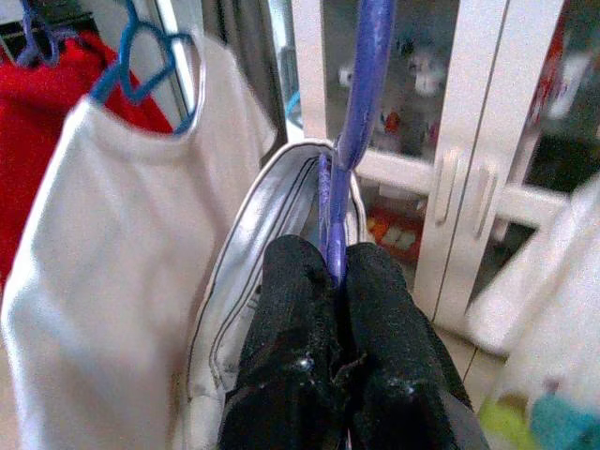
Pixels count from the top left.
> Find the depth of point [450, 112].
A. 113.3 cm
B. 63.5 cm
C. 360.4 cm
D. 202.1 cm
B
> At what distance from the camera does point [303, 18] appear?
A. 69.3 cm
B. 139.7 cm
A
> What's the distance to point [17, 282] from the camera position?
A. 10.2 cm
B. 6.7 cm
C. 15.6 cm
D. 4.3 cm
C
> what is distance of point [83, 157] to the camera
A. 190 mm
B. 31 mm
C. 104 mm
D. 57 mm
A
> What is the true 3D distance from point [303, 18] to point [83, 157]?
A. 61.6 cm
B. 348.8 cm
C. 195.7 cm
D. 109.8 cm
A
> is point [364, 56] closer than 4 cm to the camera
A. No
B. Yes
A
